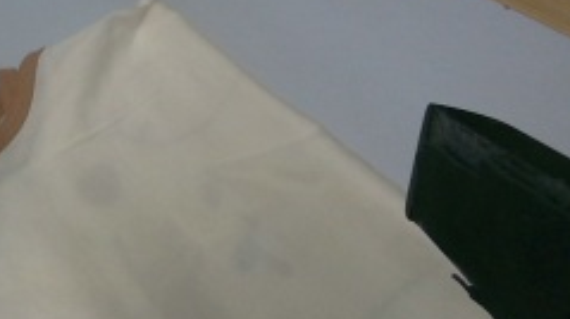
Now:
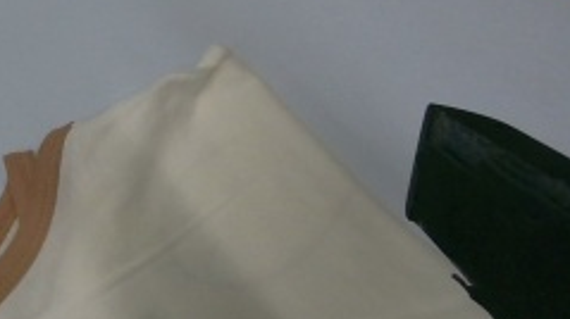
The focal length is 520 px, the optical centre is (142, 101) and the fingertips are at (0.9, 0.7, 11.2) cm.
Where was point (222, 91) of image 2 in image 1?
[153, 23]
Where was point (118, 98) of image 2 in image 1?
[75, 28]
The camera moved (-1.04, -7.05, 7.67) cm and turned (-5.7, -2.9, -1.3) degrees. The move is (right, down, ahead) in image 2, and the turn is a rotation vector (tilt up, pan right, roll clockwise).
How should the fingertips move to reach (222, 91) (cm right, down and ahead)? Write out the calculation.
Match in image 1: (153, 23)
Lens distortion: small
Corrected for the turn = (153, 23) rotated by (5.7, 2.9, 1.3) degrees = (182, -31)
Disparity in y = -31 - 91 = -122 px
Pixels from centre = -31 - 101 = -132 px
Depth = (focal length * move down - pixels from centre * move ahead) / disparity = (520 * (-7.05) - (-132) * 7.67) / (-122) = (-3666 - (-1012.44)) / (-122) = -2653.56 / (-122) = 21.8 cm
Right of the camera = (x - centre x) * depth / focal length = (222 - 142) * 21.8 / 520 = 3.4 cm
Down from the camera = (y - centre y) * depth / focal length = (91 - 101) * 21.8 / 520 = -0.4 cm
Offset = (right, down, depth) - fingertips = (3.4, -0.4, 21.8) - (0.9, 0.7, 11.2) = (2.5, -1.1, 10.6) cm
Would the fingertips close on that exact spot? no
